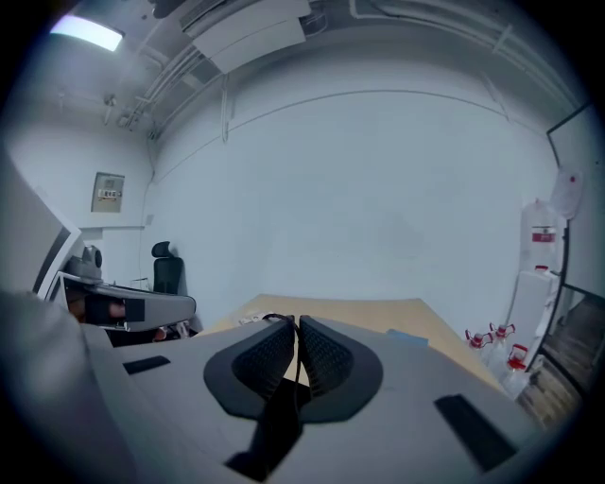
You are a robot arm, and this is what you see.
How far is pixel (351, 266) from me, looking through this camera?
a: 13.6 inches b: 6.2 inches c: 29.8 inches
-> c
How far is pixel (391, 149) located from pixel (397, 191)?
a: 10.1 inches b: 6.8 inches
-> a
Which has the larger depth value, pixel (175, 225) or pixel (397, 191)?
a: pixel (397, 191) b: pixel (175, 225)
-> b
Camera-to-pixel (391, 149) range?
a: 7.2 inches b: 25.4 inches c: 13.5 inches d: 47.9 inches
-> b
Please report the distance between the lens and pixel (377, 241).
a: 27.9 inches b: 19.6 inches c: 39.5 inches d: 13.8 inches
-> a
